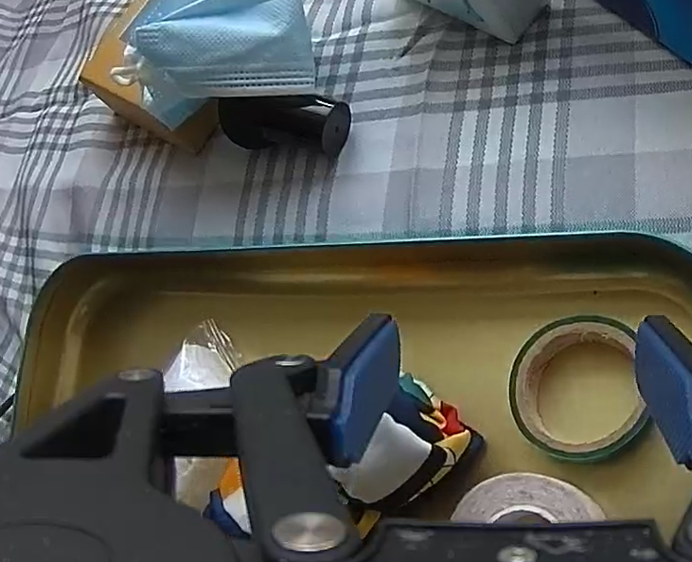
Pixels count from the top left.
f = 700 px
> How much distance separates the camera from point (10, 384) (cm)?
37.1 cm.
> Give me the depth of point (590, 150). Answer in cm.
24.4 cm.
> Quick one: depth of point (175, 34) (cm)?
27.6 cm.
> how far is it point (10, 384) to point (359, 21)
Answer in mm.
276 mm.
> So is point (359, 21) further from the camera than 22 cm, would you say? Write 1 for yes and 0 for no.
1
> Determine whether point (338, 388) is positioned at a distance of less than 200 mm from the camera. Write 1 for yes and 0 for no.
1
